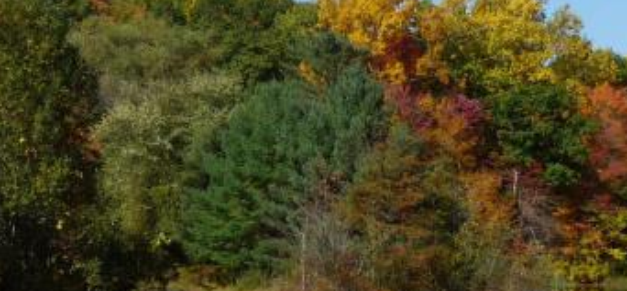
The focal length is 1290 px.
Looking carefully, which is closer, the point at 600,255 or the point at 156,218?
the point at 156,218

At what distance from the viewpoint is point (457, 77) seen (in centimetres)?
5564

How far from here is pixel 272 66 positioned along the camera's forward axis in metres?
57.4

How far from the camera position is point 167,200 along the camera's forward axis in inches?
1836

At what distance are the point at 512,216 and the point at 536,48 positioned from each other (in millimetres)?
9452

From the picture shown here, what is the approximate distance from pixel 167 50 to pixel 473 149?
1397 centimetres

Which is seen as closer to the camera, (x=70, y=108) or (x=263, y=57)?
(x=70, y=108)

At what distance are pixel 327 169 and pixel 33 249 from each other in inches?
541

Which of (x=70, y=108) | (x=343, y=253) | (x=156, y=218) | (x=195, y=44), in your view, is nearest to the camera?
(x=70, y=108)

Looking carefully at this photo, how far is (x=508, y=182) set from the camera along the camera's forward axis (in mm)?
53261

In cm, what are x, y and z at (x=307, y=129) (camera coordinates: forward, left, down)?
(4084, 20, -52)

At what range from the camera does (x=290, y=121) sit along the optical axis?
42587mm

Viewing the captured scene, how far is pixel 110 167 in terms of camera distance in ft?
153

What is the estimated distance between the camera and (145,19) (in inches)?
2473

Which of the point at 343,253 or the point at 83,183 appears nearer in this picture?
the point at 83,183

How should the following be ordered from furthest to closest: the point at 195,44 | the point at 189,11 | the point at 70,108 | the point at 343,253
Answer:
the point at 189,11 > the point at 195,44 > the point at 343,253 > the point at 70,108

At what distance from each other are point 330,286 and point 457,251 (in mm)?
3271

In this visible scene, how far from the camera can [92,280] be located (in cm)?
2357

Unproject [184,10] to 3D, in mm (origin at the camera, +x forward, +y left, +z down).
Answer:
(67991, 6837, -7178)

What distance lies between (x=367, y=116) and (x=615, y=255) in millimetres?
21723

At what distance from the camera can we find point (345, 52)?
4725 centimetres

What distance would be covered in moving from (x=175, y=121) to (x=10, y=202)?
26.6m

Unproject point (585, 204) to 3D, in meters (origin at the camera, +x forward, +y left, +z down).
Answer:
(57.66, -12.18, 2.62)
